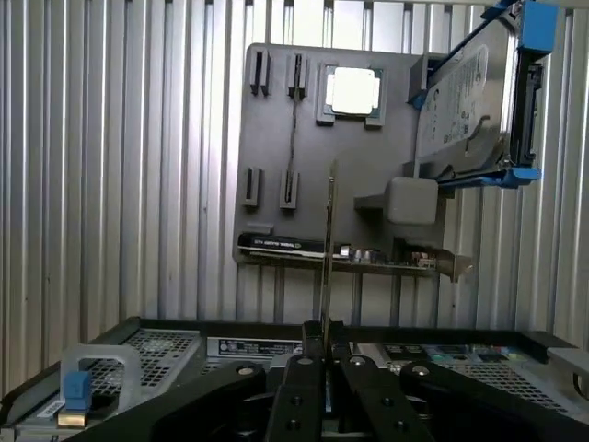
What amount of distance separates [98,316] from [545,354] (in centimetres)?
42.3

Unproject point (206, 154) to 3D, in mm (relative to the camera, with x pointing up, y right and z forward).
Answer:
(71, -87, 361)

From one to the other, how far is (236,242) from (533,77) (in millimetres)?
268

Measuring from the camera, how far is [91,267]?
1.195 ft

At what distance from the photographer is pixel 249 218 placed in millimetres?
356

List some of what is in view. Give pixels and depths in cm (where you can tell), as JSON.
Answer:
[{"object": "holder tray", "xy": [268, 130], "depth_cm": 35.2}, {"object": "hard drive", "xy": [461, 91], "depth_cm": 26.2}, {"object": "chip", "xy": [351, 89], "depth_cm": 33.7}, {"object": "ram", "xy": [330, 230]}]

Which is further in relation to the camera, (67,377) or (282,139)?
(282,139)

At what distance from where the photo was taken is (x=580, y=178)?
0.363 metres

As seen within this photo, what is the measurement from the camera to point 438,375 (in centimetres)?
9.9

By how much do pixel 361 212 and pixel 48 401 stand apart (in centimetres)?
28.4

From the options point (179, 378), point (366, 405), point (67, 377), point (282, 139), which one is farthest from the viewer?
point (282, 139)

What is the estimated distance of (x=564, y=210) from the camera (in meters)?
0.364

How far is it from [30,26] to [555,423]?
0.488 meters

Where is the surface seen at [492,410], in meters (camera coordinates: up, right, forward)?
(-0.043, 0.046, 0.083)

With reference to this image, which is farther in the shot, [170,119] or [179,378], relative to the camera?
[170,119]

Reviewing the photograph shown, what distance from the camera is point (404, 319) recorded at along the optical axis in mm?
366

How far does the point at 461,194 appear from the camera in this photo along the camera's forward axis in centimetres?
36.3

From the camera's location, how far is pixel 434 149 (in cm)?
30.3
